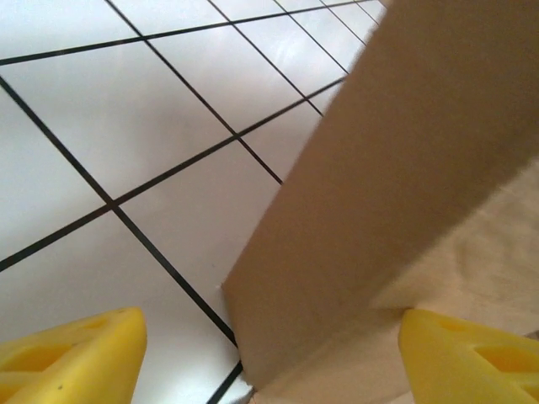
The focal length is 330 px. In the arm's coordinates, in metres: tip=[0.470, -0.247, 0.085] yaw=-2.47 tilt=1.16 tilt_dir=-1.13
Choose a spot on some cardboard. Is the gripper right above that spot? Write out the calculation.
Cardboard: pixel (396, 215)
Where the gripper would land: (195, 370)
Error right in the picture ~ 0.010 m
Error up in the picture ~ 0.015 m
Picture right, in the arm's axes = (cos(yaw), sin(yaw)) = (cos(-2.47), sin(-2.47)) = (-0.783, -0.622)
Picture up, in the arm's axes = (-sin(yaw), cos(yaw)) = (0.622, -0.783)
Move = error right * picture right + error up * picture up = 0.010 * (-0.783, -0.622) + 0.015 * (0.622, -0.783) = (0.001, -0.018) m
Goal = tip + move = (0.470, -0.247) + (0.001, -0.018) = (0.471, -0.265) m
Distance to move = sqrt(0.001**2 + (-0.018)**2) = 0.018 m
Lined up (within 0.02 m)? 0.018 < 0.02, so yes
